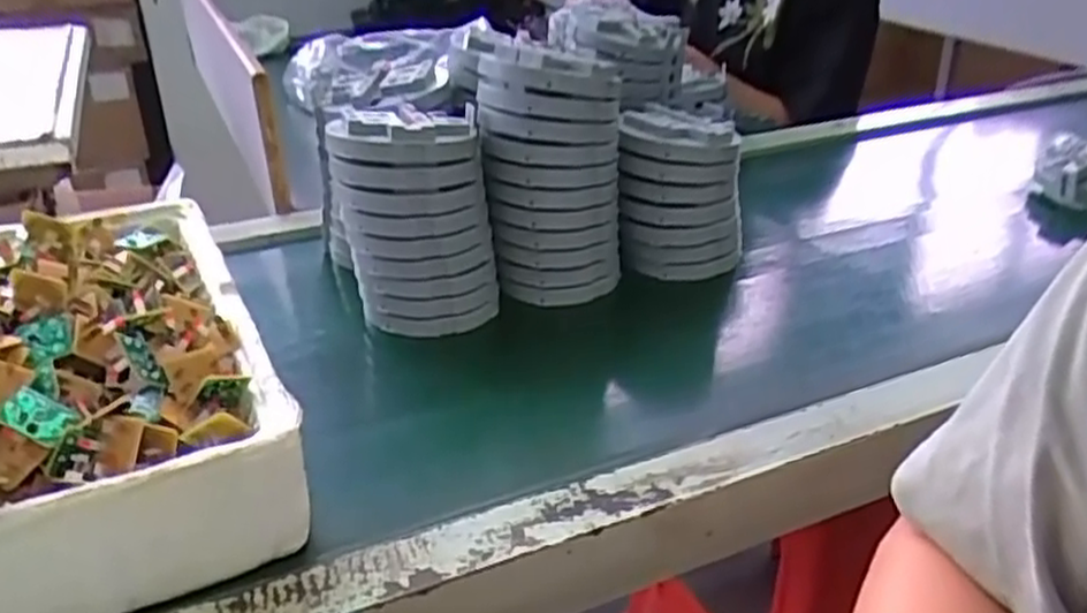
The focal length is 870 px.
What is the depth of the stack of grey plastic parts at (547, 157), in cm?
63.4
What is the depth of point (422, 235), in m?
0.591
